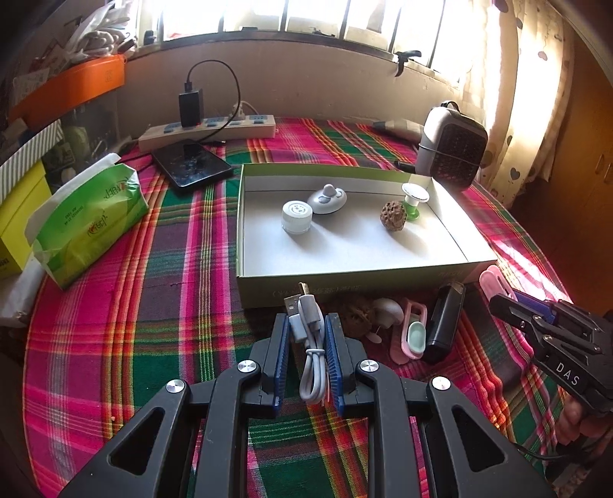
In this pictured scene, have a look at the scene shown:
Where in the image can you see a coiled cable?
[311,345]

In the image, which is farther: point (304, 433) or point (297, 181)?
point (297, 181)

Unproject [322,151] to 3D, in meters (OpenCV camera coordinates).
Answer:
(0.027, -0.176, 0.353)

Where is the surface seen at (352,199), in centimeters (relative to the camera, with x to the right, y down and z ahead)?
(5.3, -6.9, 26.1)

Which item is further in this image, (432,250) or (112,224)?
(432,250)

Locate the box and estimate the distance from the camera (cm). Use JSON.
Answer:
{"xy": [345, 281], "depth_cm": 15.1}

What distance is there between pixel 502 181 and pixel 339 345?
0.930m

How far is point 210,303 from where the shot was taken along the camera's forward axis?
6.22 inches

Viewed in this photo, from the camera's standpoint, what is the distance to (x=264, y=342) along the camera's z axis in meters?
0.094

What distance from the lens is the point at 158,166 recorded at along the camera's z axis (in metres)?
0.278

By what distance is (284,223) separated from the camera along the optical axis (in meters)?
0.209

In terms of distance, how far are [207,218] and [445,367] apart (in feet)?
0.811

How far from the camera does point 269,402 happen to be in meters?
0.065

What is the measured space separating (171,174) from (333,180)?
201mm

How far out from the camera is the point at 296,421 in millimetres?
115

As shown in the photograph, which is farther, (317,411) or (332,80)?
(332,80)

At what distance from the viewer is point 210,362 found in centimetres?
13.1

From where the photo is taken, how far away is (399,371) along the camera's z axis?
141 mm

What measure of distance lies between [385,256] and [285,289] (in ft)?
0.359
